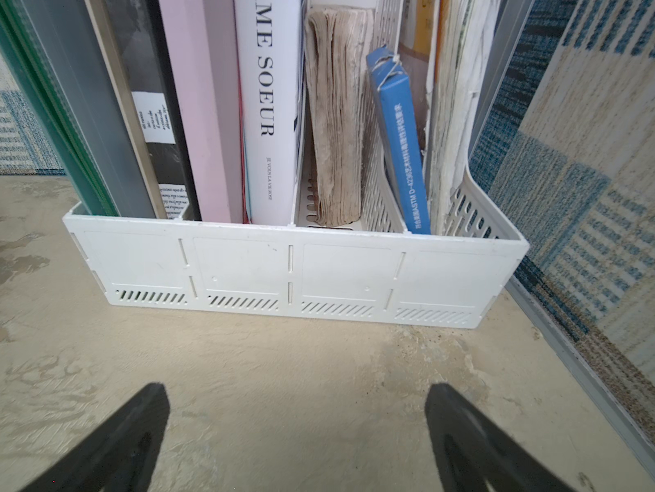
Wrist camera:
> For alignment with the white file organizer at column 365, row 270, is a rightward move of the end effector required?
Yes
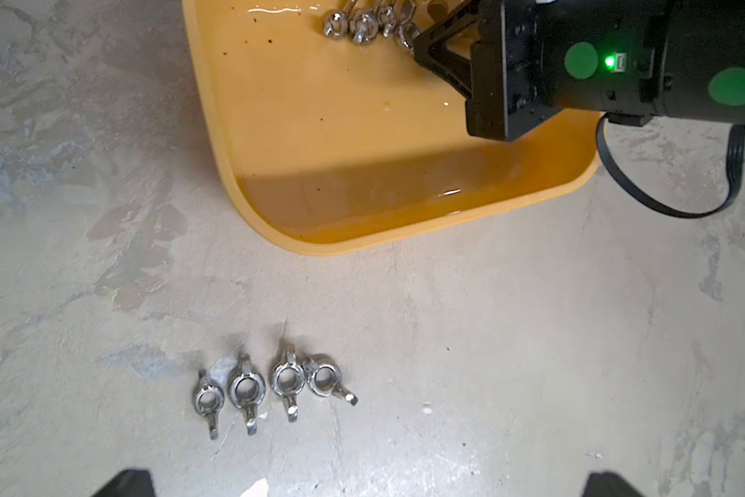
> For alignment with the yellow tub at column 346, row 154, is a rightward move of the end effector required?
No
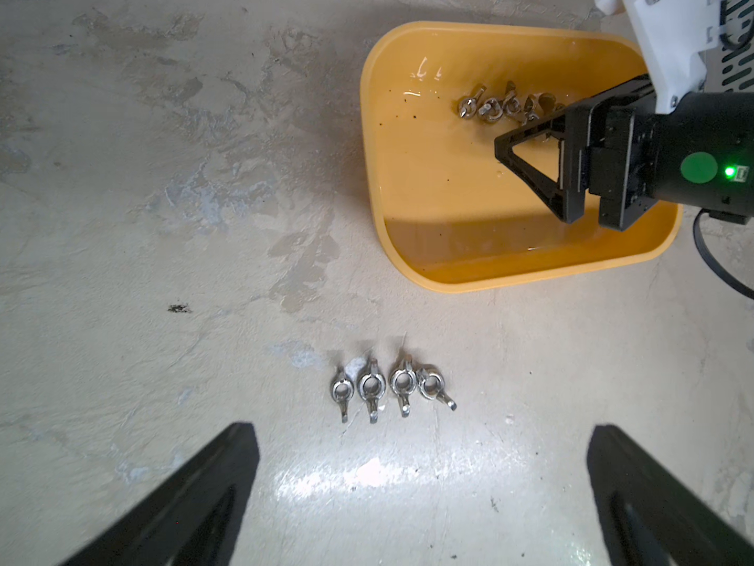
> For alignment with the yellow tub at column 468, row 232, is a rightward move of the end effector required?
Yes
